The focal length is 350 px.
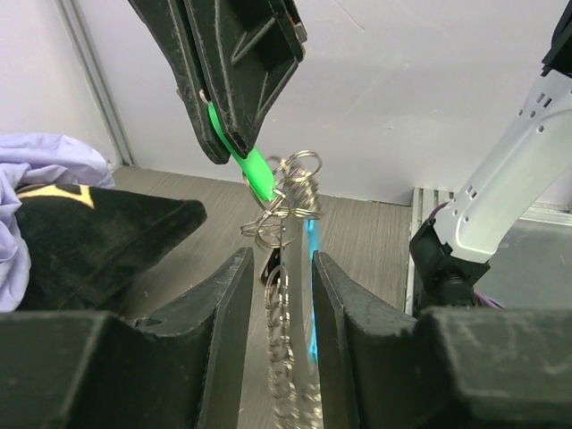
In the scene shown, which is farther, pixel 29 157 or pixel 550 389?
pixel 29 157

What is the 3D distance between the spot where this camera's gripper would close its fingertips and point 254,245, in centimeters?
49.4

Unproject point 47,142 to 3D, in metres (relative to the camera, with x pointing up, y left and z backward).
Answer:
(0.126, 0.411, -0.596)

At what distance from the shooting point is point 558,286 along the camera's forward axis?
1.738ft

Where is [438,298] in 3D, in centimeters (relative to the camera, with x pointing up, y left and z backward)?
(-10.1, -18.4, -42.2)

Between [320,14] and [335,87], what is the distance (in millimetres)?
126

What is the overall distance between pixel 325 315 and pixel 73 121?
34.45 inches

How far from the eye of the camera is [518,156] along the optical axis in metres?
0.32

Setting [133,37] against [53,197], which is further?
[133,37]

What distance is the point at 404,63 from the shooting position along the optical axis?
60.4 cm

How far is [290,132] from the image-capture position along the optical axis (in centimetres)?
74.9

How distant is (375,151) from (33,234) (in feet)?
1.95

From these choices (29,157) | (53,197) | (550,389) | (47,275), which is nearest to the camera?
(550,389)

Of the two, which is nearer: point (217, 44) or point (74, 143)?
point (217, 44)

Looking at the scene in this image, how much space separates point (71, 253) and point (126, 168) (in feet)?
1.68

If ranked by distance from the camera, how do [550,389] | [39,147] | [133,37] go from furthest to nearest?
[133,37]
[39,147]
[550,389]

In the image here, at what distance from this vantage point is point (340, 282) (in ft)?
0.34

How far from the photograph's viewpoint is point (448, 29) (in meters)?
0.55

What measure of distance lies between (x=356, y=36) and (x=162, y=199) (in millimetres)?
425

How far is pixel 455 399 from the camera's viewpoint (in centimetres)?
3.2

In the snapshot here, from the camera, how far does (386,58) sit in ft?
1.99

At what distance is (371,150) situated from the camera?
0.72m

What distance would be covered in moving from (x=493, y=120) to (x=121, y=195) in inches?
24.70

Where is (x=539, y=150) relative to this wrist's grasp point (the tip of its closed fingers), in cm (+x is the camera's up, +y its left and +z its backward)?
(7.5, -22.8, -16.0)

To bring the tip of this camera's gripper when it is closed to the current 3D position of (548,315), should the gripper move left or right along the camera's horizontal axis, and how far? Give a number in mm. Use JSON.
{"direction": "right", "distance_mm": 29}

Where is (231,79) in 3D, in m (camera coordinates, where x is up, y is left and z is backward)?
(0.051, 0.020, -0.129)

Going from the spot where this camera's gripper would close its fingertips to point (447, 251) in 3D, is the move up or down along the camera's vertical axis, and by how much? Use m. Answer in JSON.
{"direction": "down", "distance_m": 0.023}
